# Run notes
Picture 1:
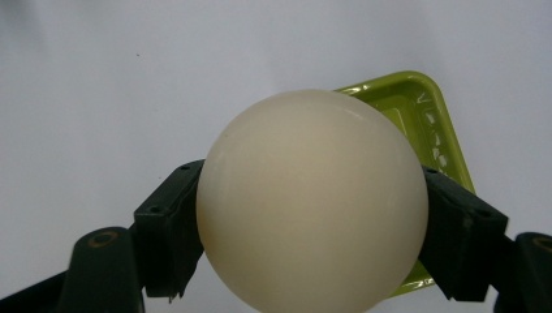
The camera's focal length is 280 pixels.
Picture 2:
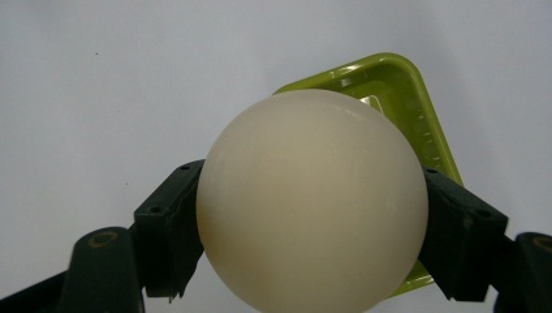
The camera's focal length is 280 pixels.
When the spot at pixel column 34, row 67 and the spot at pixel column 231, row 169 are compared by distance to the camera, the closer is the spot at pixel column 231, row 169.
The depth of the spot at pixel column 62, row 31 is 207 millimeters.
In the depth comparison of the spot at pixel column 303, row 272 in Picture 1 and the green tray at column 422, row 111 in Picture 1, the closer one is the spot at pixel column 303, row 272 in Picture 1.
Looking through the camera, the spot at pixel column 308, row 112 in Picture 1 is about 72 millimeters away.
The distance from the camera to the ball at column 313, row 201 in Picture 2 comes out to 68 millimeters.
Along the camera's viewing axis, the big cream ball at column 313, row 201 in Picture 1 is 68 millimeters out.
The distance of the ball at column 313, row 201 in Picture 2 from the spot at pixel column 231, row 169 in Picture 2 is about 22 millimeters.
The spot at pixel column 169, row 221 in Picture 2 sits 64 millimeters from the camera.
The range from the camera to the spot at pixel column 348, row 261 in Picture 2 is 69 millimeters.
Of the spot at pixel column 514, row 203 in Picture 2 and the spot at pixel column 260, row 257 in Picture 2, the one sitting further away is the spot at pixel column 514, row 203 in Picture 2.
